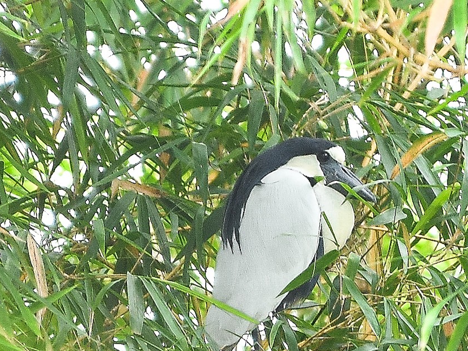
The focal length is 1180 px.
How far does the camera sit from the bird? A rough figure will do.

1.7 m

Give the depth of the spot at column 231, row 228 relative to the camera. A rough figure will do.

1.7 m

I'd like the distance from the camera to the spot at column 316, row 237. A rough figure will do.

1.7 m

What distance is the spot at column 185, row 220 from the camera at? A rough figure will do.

1.7 m

